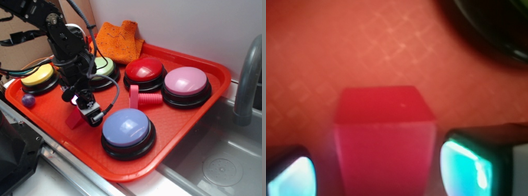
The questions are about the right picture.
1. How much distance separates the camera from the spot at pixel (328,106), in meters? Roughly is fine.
0.07
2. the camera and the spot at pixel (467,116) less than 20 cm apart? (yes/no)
yes
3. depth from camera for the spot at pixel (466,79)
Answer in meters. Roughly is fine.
0.08
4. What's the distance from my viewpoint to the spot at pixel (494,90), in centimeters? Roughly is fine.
8
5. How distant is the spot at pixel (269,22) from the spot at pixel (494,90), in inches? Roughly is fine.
4
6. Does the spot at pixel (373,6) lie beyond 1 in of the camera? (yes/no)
yes
